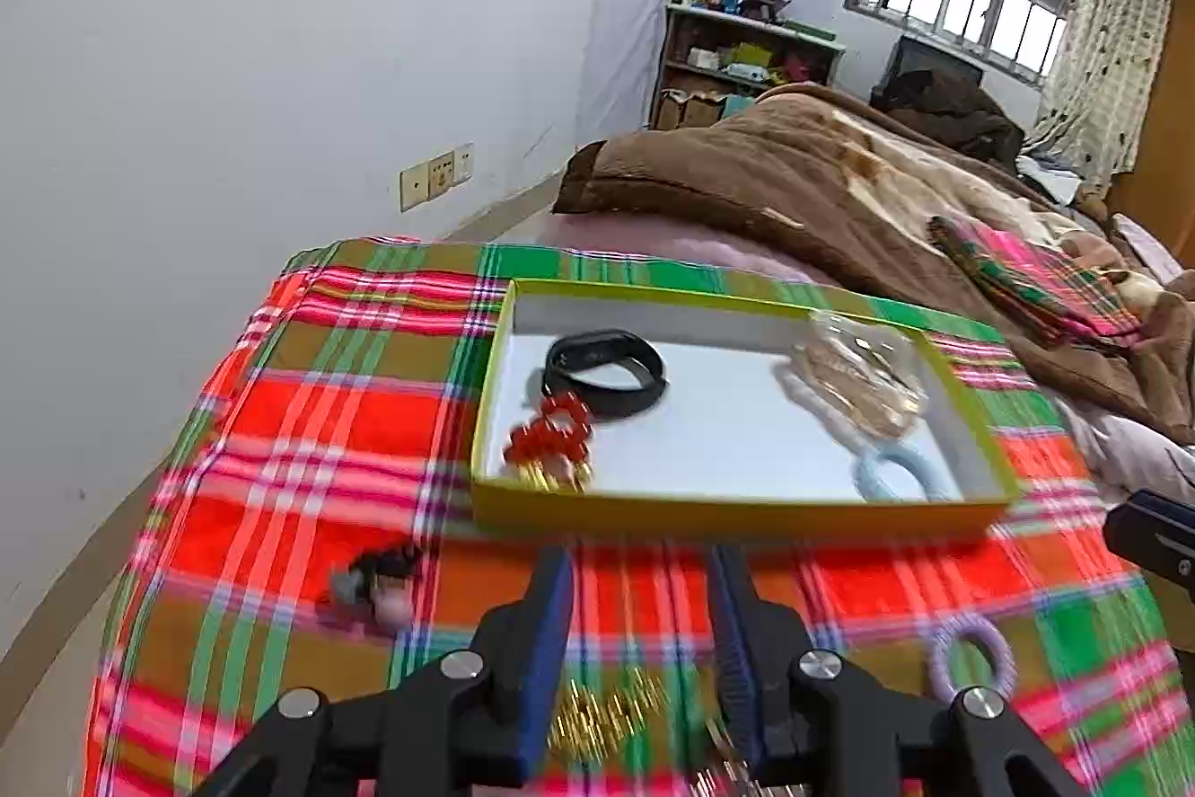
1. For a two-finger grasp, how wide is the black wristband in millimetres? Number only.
67
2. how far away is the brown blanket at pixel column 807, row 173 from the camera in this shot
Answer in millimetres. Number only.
622
